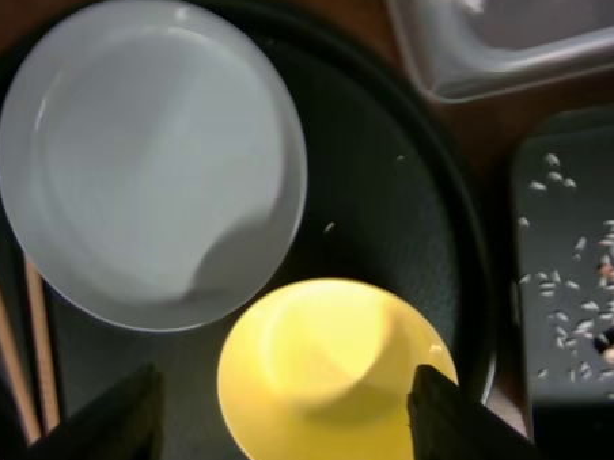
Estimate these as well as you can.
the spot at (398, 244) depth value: 25.4 cm
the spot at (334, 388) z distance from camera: 27.1 cm
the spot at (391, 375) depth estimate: 26.4 cm
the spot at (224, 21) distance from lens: 23.9 cm
